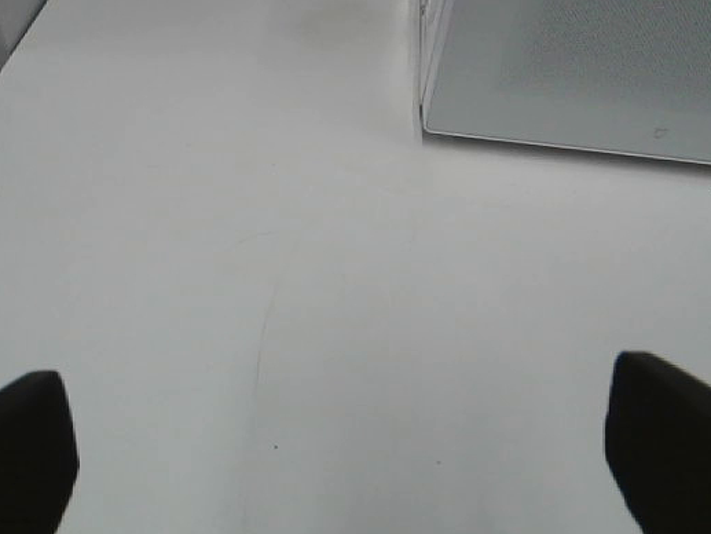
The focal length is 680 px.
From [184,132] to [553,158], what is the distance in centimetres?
29.8

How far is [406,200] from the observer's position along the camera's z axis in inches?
20.14

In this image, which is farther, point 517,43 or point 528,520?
point 517,43

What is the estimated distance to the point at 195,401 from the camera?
15.60 inches

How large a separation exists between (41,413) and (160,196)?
0.402m

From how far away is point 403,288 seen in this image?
46.1cm

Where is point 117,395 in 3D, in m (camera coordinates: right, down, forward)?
(-0.138, 0.074, 0.394)

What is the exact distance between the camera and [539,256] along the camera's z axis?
1.603 ft

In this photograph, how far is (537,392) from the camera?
0.420 meters

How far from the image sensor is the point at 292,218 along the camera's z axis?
1.611ft

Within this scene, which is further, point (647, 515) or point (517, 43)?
point (517, 43)

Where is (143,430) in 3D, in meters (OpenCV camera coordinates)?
(-0.119, 0.092, 0.383)

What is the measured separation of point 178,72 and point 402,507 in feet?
1.337

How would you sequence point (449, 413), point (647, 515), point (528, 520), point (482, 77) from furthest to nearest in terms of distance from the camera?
point (482, 77) → point (449, 413) → point (528, 520) → point (647, 515)

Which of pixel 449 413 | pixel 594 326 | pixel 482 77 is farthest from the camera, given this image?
pixel 482 77

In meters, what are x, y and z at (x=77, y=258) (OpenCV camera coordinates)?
(-0.185, -0.006, 0.452)

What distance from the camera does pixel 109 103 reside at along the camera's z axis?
55.0 cm

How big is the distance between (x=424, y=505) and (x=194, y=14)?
19.36 inches

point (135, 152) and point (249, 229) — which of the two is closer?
point (249, 229)

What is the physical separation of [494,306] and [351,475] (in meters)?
0.153

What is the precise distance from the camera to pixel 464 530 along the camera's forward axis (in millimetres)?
365

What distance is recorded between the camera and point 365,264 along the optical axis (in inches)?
18.51

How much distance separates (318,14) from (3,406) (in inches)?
24.27
